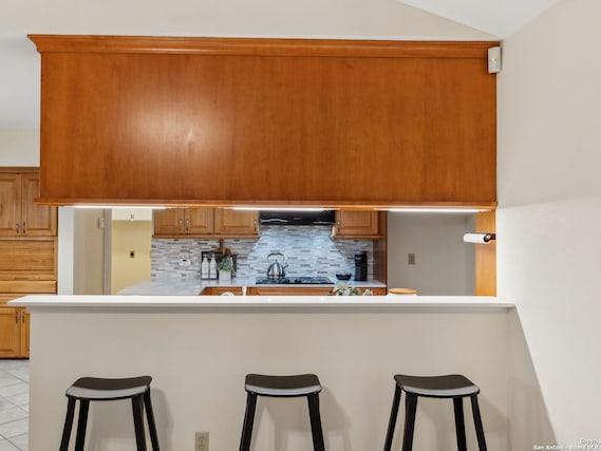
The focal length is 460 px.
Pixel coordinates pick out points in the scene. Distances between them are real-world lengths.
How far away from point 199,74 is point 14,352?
13.5 feet

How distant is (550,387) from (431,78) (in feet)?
5.31

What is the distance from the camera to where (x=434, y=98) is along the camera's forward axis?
251cm

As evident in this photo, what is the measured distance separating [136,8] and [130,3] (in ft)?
0.14

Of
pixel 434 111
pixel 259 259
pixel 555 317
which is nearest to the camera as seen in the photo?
pixel 555 317

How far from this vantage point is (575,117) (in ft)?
6.39

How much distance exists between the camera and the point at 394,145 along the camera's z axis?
2.49m

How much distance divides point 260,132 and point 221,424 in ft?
4.97

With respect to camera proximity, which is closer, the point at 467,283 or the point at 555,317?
the point at 555,317

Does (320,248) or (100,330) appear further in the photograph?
(320,248)

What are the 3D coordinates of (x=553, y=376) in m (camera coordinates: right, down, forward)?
(1.12, 0.67, 2.09)

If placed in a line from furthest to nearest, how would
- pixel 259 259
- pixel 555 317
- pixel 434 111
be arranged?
pixel 259 259
pixel 434 111
pixel 555 317

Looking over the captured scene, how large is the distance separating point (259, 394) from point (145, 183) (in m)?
1.21

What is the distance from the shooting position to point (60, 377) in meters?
2.30

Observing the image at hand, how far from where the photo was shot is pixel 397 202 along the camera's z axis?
248 cm

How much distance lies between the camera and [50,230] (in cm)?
485

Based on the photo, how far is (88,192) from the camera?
7.84 feet

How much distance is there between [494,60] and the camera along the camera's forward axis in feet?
8.12

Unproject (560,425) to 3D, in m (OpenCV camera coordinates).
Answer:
(1.13, 0.87, 2.06)

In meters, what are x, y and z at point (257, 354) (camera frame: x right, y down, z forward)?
(-0.22, 0.66, 2.37)

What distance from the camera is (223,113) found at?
2436 mm

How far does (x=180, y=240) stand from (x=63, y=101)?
312 cm
